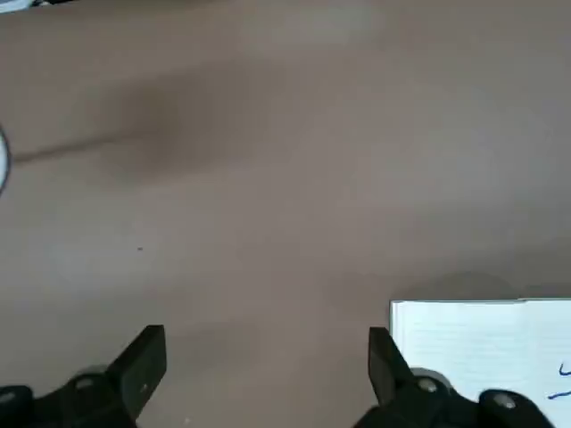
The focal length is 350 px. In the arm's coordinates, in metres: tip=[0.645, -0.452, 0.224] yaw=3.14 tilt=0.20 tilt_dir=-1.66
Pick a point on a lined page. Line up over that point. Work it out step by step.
Lined page: pixel (475, 342)
Going straight down, the gripper lands at: (279, 279)
Gap right in the image ~ 0.208 m
Gap up in the image ~ -0.067 m
Image right, in the arm's axes = (cos(yaw), sin(yaw)) = (cos(3.14), sin(3.14)) = (-1.000, 0.002)
Image up, in the arm's axes = (-sin(yaw), cos(yaw)) = (-0.002, -1.000)
Move = gap right * image right + gap up * image up = 0.208 * (-1.000, 0.002) + (-0.067) * (-0.002, -1.000) = (-0.208, 0.067) m
New position = tip + move = (0.645, -0.452) + (-0.208, 0.067) = (0.437, -0.385) m
Distance to move = sqrt((-0.208)**2 + 0.067**2) = 0.219 m
Already lined up (within 0.02 m)? 0.219 >= 0.02, so no
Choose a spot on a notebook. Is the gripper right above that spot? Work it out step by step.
Notebook: pixel (502, 343)
Going straight down, the gripper lands at: (279, 279)
Gap right in the image ~ 0.237 m
Gap up in the image ~ -0.068 m
Image right, in the arm's axes = (cos(yaw), sin(yaw)) = (cos(3.14), sin(3.14)) = (-1.000, 0.002)
Image up, in the arm's axes = (-sin(yaw), cos(yaw)) = (-0.002, -1.000)
Move = gap right * image right + gap up * image up = 0.237 * (-1.000, 0.002) + (-0.068) * (-0.002, -1.000) = (-0.237, 0.068) m
New position = tip + move = (0.645, -0.452) + (-0.237, 0.068) = (0.408, -0.384) m
Distance to move = sqrt((-0.237)**2 + 0.068**2) = 0.247 m
Lined up (within 0.02 m)? 0.247 >= 0.02, so no
